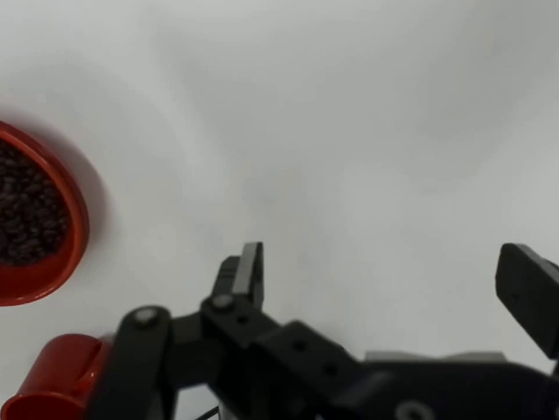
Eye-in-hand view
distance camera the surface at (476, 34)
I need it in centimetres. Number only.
31.6
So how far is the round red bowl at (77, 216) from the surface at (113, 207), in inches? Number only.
1.9
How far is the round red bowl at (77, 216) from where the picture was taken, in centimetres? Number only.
34.4
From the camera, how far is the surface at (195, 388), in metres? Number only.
0.513
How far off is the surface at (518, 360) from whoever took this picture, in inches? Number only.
19.3
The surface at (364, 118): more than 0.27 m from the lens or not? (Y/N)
Y
